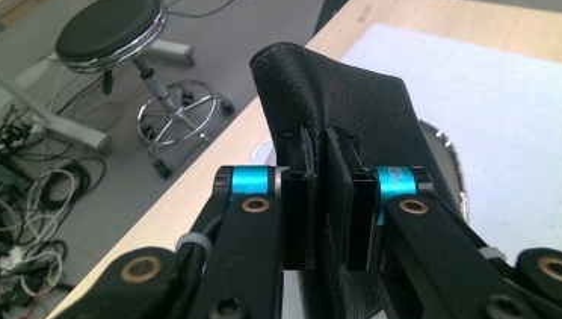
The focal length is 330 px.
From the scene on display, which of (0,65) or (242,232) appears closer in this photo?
(242,232)

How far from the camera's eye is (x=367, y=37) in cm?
41.9

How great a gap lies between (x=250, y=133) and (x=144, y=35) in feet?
2.06

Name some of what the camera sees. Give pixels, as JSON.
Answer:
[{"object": "wallet", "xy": [345, 108]}, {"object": "white bowl", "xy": [444, 159]}]

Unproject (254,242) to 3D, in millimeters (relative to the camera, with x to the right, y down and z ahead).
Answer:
(-5, 16, 63)

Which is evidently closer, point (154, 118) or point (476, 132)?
point (476, 132)

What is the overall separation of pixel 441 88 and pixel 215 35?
151.2cm

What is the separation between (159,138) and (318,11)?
3.154ft

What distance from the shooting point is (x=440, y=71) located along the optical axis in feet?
1.18

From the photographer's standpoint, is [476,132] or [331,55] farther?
[331,55]

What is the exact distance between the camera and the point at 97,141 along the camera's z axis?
1.32 m

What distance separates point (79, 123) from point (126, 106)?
0.765 ft

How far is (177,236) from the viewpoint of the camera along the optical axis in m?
0.32

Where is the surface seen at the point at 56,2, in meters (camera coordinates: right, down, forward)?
(-0.934, -0.655, 1.359)

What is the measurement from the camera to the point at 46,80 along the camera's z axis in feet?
5.96

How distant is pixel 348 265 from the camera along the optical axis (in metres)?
0.09

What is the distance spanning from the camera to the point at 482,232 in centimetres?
25.6

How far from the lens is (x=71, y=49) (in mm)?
853
